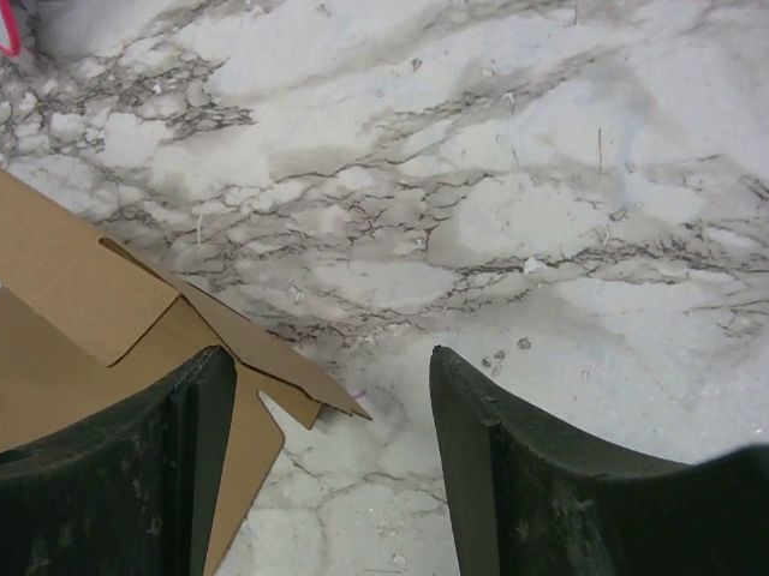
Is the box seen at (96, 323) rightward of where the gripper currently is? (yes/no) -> No
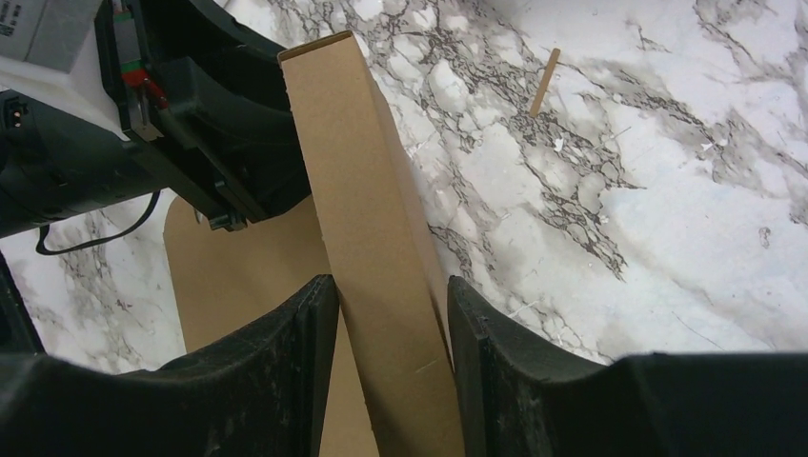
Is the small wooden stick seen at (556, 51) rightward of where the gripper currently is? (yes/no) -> Yes
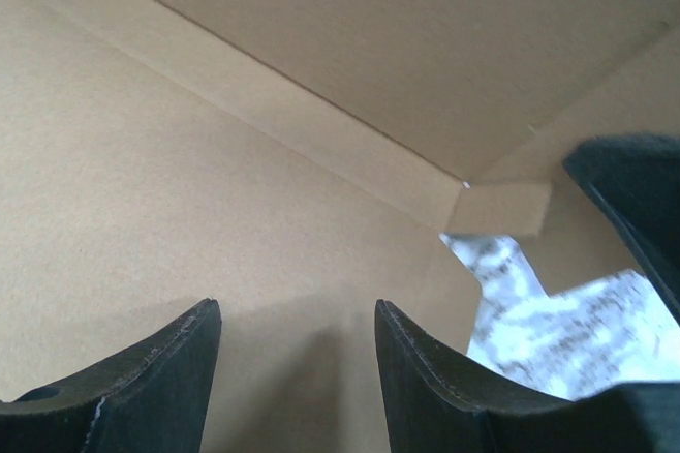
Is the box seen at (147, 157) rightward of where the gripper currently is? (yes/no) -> No
